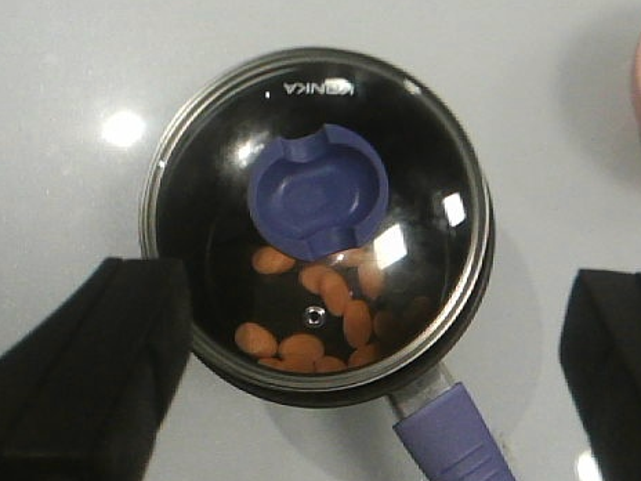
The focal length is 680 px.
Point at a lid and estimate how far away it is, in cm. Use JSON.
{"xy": [317, 194], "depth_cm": 29.0}
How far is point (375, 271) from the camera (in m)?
0.324
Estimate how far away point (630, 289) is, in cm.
10.1
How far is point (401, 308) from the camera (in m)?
0.321
